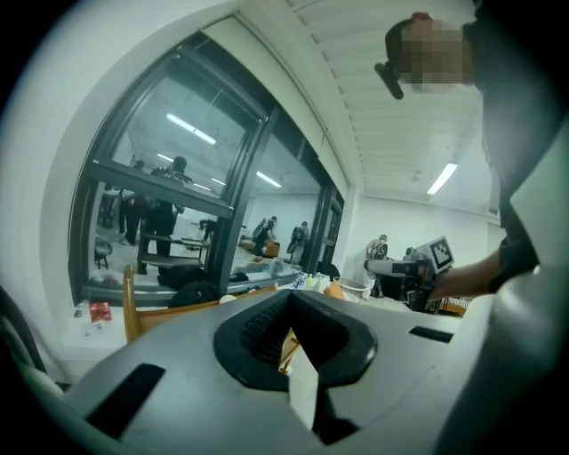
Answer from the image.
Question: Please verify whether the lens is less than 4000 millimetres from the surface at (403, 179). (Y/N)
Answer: Y

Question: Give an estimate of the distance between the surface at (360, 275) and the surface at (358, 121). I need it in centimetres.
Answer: 344.8 centimetres

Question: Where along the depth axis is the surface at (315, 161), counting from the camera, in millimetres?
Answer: 1750 millimetres

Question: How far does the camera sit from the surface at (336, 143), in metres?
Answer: 1.884 metres

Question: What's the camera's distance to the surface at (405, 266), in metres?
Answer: 0.204 metres

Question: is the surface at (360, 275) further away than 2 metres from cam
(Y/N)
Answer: Y

